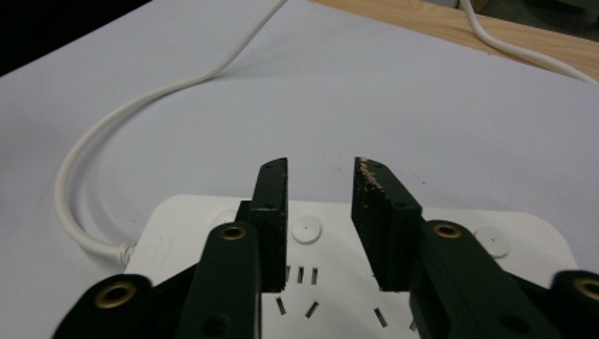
Is distance camera to point (182, 216) smaller than 300 mm?
Answer: Yes.
So how far is point (575, 89) from the round button at (307, 230)? Roughly is fine. Answer in a sentence.
Answer: Going straight from point (575, 89) to the round button at (307, 230) covers 233 mm.
Work out how far the round button at (307, 230) is from the camera's viewpoint. Roughly is fine. Answer in a sentence.
Answer: Looking through the camera, the round button at (307, 230) is about 150 mm away.
Which object lies further away from the lens, point (513, 262) or point (575, 89)? Answer in a sentence.
Answer: When point (513, 262) and point (575, 89) are compared by camera distance, the farther is point (575, 89).
Point (435, 24) or point (522, 271), which one's closer? Answer in a sentence.
Answer: Comparing how far point (522, 271) and point (435, 24) are from the camera, the nearer is point (522, 271).
